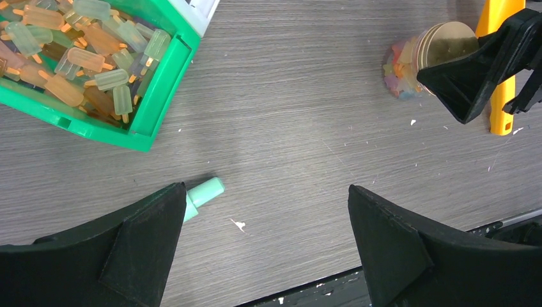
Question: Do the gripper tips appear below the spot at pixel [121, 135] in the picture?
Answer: Yes.

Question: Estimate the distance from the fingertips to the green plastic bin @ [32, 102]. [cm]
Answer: About 17.1 cm from the green plastic bin.

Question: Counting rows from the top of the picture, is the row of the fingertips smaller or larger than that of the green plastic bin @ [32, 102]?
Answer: The row number is larger for the fingertips.

